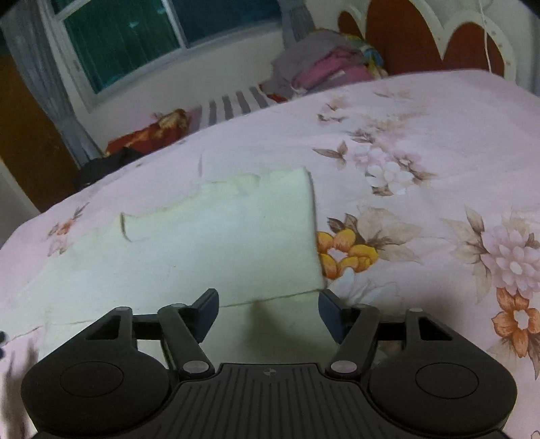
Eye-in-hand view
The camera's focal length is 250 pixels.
How far back from the lens is the small pale cream garment @ (219, 236)? In inches, please. -> 10.5
In this image, which is closer: the pink floral bedspread @ (422, 142) or the spot at pixel (295, 84)? -> pink floral bedspread @ (422, 142)
what is distance between the small pale cream garment @ (219, 236) and the spot at pixel (350, 278)
In inches, please. -> 5.6
